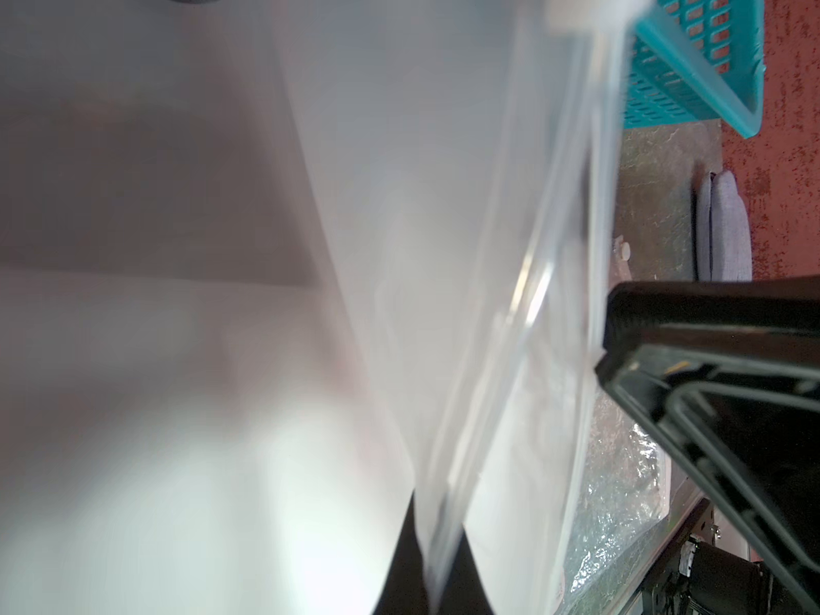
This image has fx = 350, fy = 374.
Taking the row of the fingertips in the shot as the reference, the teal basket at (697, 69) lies above it.
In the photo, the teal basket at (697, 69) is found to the right of the gripper.
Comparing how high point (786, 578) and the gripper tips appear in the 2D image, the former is lower.
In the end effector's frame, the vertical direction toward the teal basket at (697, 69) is up.
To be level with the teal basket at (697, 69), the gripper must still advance 12 cm.
